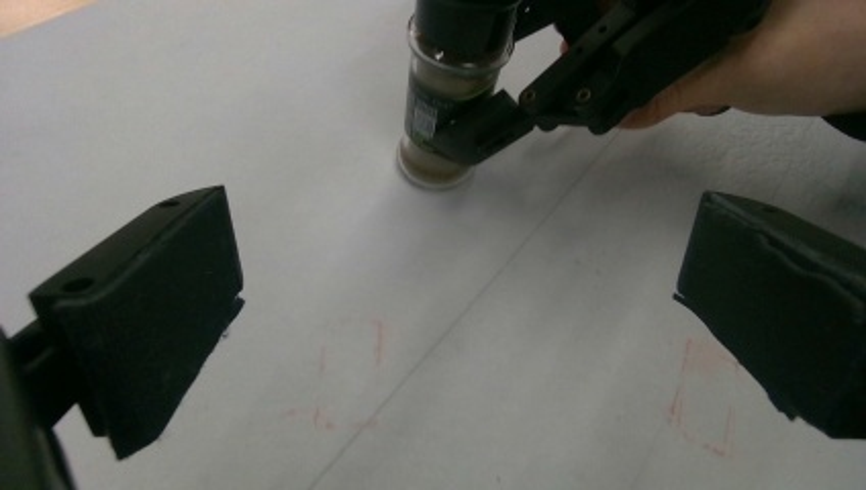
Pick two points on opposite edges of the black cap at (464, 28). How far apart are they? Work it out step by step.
True size: about 3.3 cm
Edges: (419, 28), (511, 28)
Size in pixels = 511 - 419 = 92 px
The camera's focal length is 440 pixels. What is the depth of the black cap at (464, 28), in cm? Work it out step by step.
Distance = focal length * true size / size in pixels = 440 * 3.3 / 92 = 15.8 cm
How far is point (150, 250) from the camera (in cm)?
6.4
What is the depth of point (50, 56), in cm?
24.7
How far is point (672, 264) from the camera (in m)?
0.22
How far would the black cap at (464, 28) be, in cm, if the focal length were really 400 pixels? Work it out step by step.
Distance = focal length * true size / size in pixels = 400 * 3.3 / 92 = 14.3 cm
